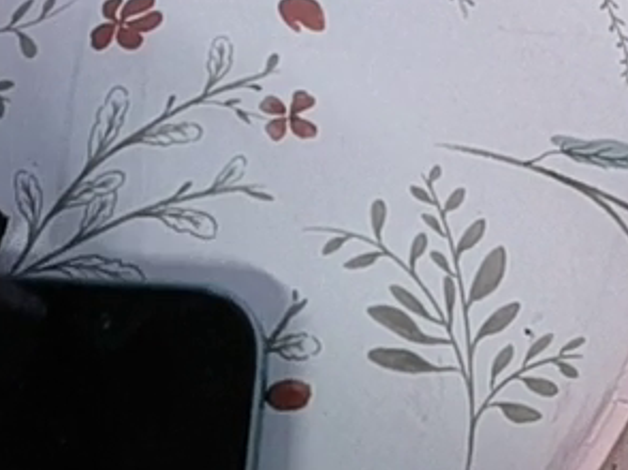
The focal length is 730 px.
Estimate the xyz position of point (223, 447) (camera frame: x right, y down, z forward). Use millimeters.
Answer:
(-15, 36, 119)

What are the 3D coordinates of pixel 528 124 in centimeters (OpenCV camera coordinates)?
(4.4, -2.3, 14.4)

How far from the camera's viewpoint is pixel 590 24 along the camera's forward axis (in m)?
0.152

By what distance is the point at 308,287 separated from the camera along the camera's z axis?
13.3cm

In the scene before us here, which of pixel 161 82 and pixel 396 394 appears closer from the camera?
pixel 396 394

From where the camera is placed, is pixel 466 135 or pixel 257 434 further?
pixel 466 135

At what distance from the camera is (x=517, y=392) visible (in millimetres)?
125

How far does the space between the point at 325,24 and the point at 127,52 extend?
1.71 inches

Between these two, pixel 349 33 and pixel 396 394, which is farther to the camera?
pixel 349 33

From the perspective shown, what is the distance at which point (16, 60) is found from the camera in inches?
6.11

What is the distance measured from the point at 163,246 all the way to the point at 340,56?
0.178ft

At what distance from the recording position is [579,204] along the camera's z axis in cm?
13.8

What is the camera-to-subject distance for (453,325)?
13.0 centimetres

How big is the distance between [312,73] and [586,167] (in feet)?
0.192

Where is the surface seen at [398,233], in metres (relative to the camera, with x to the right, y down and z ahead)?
(0.016, 0.000, 0.136)

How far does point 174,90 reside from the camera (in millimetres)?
150

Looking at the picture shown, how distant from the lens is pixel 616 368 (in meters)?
0.126

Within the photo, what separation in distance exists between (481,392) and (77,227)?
0.274 feet

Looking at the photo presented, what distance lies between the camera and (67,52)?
0.155 meters

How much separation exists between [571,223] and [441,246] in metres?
0.027

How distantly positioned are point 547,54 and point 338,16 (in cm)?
4.6
